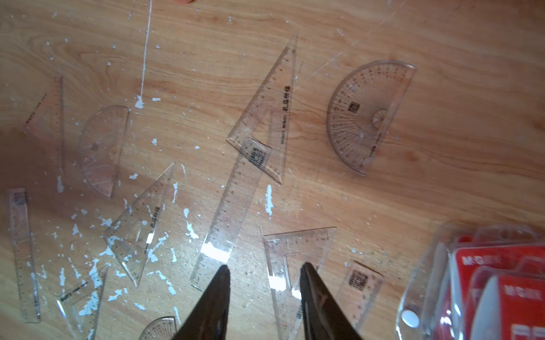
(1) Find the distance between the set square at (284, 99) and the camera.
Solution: 0.187m.
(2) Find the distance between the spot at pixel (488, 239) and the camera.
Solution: 0.160m.
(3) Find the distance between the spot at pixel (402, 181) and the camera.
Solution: 0.173m.
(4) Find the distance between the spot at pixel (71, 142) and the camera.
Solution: 0.227m.
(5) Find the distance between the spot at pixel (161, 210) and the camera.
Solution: 0.211m.
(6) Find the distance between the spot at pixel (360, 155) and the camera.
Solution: 0.177m.
